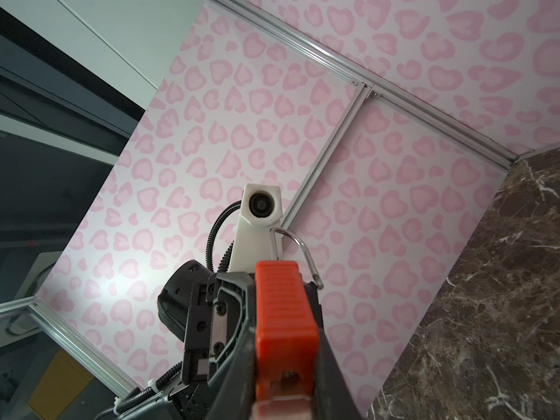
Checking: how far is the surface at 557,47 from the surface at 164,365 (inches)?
That's roughly 41.0in.
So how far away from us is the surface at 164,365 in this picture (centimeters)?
Around 67.3cm.
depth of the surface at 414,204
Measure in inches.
I'd estimate 24.8in.
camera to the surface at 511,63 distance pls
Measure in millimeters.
It's about 412mm away.
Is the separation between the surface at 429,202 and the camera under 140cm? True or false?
True.
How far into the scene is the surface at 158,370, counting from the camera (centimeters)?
About 67.3cm from the camera.
